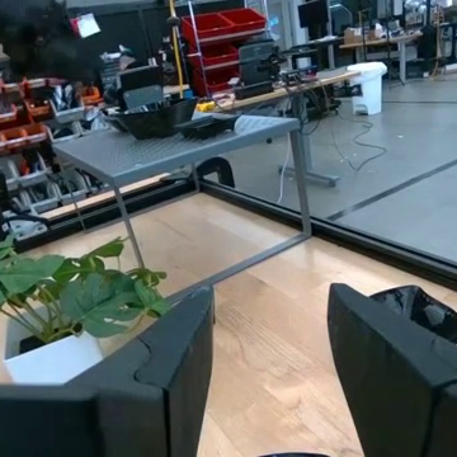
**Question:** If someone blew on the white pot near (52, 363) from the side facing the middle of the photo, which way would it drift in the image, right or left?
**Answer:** Left

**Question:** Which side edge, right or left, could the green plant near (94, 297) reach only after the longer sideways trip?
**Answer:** Right

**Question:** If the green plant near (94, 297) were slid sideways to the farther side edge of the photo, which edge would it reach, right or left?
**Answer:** Right

